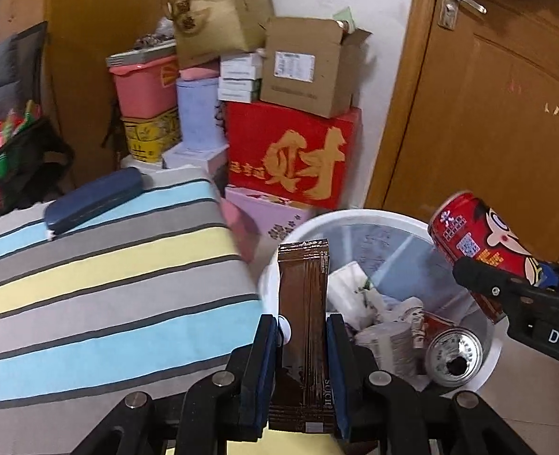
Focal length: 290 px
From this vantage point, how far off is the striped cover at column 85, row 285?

234 mm.

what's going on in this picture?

a black gripper holds a brown packet by a table with a striped cover, with a white bin of rubbish and a stack of boxes nearby.

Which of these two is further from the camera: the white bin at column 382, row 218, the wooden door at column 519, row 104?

The wooden door.

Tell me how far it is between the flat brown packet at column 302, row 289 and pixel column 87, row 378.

188 mm.

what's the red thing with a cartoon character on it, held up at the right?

it's a red can with a cartoon character printed on it.

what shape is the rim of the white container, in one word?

round

